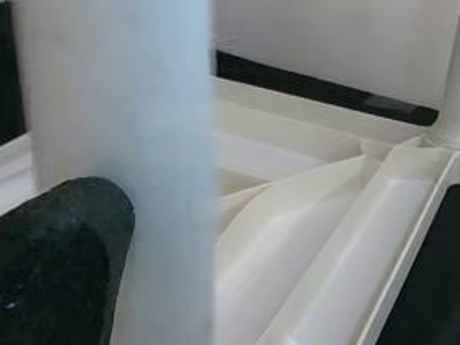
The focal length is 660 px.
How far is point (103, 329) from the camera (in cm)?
8.4
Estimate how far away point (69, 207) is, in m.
0.082
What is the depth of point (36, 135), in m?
0.103
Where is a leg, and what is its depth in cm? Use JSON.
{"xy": [104, 48], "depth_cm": 9.4}
